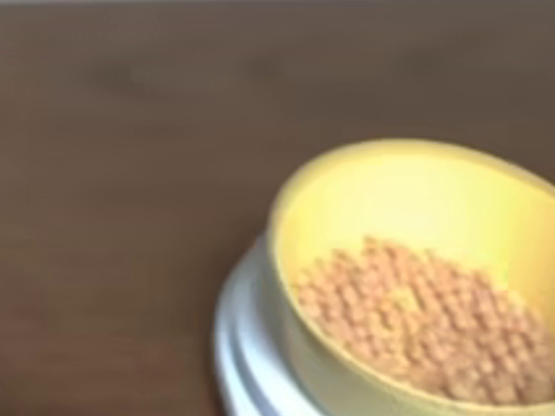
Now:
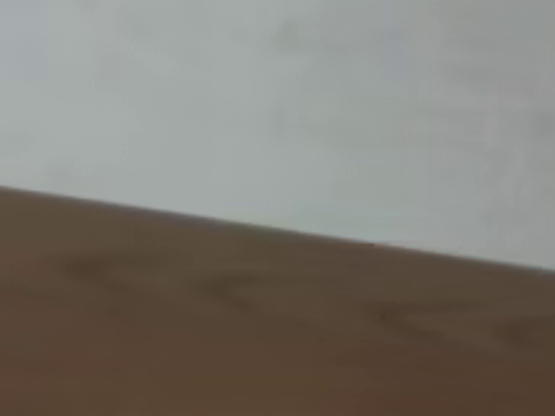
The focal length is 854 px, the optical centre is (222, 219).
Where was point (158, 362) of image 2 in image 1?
out of view
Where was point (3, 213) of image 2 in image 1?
out of view
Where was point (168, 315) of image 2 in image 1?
out of view
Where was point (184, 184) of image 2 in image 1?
out of view
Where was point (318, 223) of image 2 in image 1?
out of view
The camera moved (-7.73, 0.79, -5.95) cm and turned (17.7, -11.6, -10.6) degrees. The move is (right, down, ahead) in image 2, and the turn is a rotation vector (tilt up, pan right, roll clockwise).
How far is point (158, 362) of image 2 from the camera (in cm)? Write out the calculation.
Match in image 1: out of view, so can't triangulate
Depth by eye ~ 45.7 cm
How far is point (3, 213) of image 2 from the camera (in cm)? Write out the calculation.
Match in image 1: out of view, so can't triangulate
Depth by eye ~ 57.9 cm
